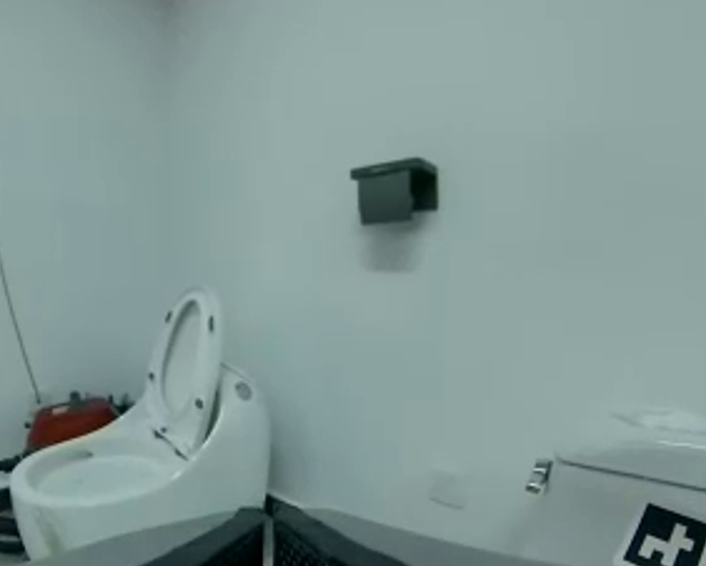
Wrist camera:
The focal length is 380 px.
> Can you tell how far point (254,254) is from the camera, in cm? Reply in plain English.
The z-distance from the camera to point (254,254) is 120.6 cm.
> Checking: how far is point (554,221) from point (181,359), in cm? Reply in plain English.
The Euclidean distance from point (554,221) to point (181,359) measures 94.4 cm.
> What distance separates point (48,339) from the camera, in cm? Reply in plain English.
In this image, the depth of point (48,339) is roughly 106.6 cm.
> From the camera's point of view, is point (489,316) more than 40 cm away?
Yes
